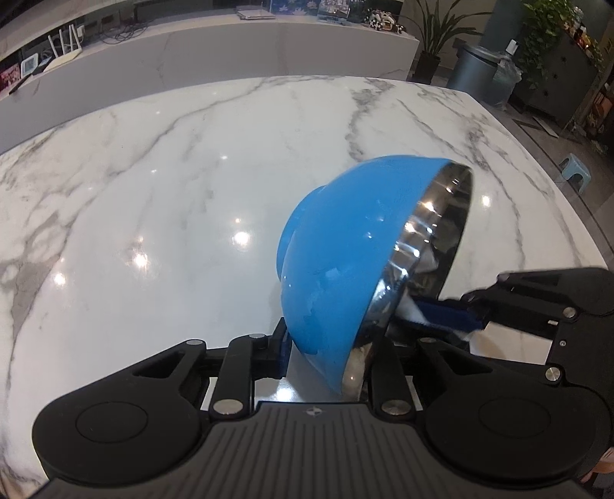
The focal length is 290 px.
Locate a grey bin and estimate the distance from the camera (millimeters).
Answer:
(476, 73), 1231 millimeters

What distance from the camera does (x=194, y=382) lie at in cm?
7.6

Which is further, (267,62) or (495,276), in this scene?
(267,62)

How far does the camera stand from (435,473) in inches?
1.53

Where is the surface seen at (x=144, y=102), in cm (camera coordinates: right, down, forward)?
(-23.6, -21.4, 30.7)

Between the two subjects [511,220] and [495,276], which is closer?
[495,276]

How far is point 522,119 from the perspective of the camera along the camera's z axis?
5.539 ft

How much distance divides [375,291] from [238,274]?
0.141 metres

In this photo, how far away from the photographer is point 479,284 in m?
0.228

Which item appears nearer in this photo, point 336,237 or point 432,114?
point 336,237

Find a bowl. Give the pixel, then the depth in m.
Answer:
(345, 250), 0.088 m

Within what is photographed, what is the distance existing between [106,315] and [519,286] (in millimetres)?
266

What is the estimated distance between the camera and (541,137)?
5.274 feet

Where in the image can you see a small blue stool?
(576, 171)

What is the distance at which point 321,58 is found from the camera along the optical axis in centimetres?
115.9

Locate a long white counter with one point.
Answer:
(268, 42)

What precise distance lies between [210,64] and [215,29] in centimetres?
17.3

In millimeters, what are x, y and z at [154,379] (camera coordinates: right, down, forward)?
(-44, 34, 65)

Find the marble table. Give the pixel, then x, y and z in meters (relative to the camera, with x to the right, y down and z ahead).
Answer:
[153, 191], at (-0.144, -0.058, 0.227)

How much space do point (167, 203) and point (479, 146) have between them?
1.420 feet

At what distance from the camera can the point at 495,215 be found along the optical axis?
285 millimetres

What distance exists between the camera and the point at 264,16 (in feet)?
3.102
